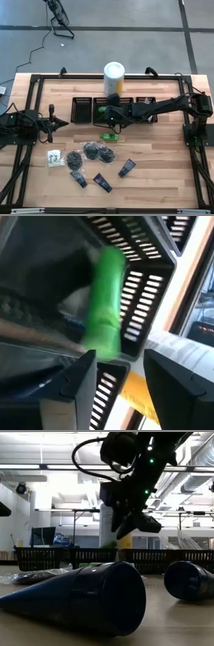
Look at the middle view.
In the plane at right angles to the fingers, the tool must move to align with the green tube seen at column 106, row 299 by 10 millimeters to the left and 19 millimeters up.
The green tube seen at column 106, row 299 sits 154 millimeters from the camera.
